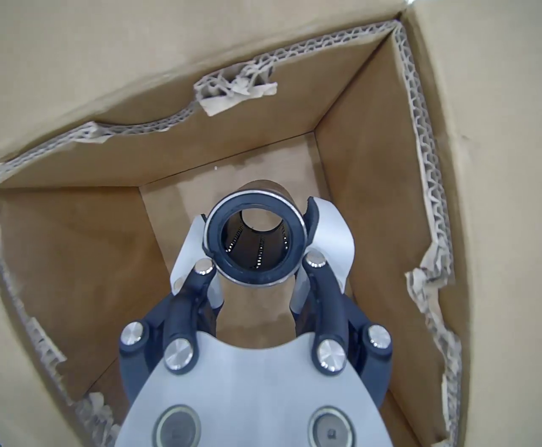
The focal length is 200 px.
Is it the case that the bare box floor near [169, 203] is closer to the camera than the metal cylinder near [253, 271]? Nope
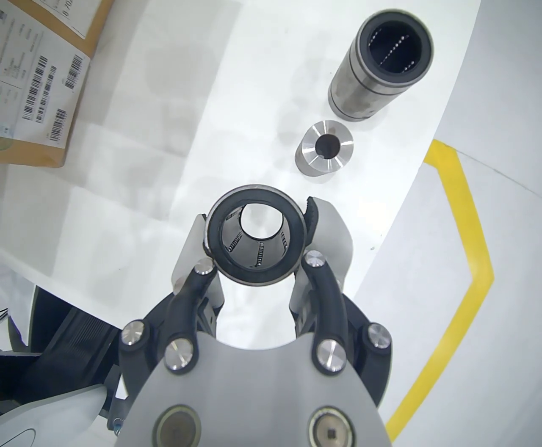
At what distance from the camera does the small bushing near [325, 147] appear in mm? Relative to the camera, the small bushing near [325, 147] sits at a depth of 148 mm.
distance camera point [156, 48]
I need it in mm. Point [156, 48] sits 193 mm from the camera.
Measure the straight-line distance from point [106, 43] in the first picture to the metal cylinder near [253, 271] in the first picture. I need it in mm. The distance from point [106, 43] in the first picture to the metal cylinder near [253, 271] in the first picture is 111 mm.
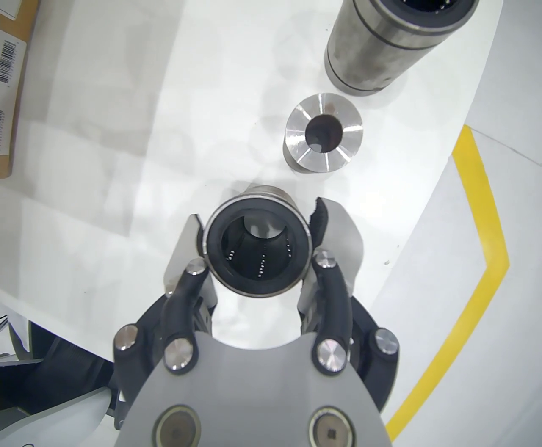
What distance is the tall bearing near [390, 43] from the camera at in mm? The tall bearing near [390, 43] appears at a camera distance of 78 mm.
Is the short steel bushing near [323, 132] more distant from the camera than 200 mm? Nope
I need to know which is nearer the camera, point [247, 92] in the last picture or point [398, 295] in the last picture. Weighing point [247, 92] in the last picture against point [398, 295] in the last picture for camera distance, the nearer is point [247, 92] in the last picture.
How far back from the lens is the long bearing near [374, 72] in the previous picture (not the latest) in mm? Seen from the camera, the long bearing near [374, 72] in the previous picture (not the latest) lies at a depth of 117 mm.
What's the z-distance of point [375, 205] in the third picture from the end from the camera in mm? The depth of point [375, 205] in the third picture from the end is 133 mm.
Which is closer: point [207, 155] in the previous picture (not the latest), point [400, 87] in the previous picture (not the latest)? Measured from the camera, the closer of point [207, 155] in the previous picture (not the latest) and point [400, 87] in the previous picture (not the latest) is point [400, 87] in the previous picture (not the latest).
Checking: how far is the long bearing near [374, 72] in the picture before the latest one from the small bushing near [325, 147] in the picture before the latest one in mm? Taking depth into account, the long bearing near [374, 72] in the picture before the latest one and the small bushing near [325, 147] in the picture before the latest one are 54 mm apart.
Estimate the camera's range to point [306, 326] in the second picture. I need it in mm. Seen from the camera, point [306, 326] in the second picture lies at a depth of 77 mm.
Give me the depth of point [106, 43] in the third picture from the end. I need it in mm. Point [106, 43] in the third picture from the end lies at roughly 71 mm from the camera.
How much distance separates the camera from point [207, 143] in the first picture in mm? The z-distance from the camera to point [207, 143] in the first picture is 160 mm.
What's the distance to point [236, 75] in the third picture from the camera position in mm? Point [236, 75] in the third picture is at a depth of 140 mm.
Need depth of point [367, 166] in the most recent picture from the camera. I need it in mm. The camera is separated from point [367, 166] in the most recent picture by 142 mm.
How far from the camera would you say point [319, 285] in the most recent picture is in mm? From the lens, point [319, 285] in the most recent picture is about 80 mm away.
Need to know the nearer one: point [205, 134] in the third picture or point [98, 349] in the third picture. Out of point [205, 134] in the third picture and point [98, 349] in the third picture, closest to the camera is point [205, 134] in the third picture.
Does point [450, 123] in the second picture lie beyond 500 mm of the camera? Yep
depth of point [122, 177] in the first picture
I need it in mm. Point [122, 177] in the first picture has a depth from the camera of 180 mm.
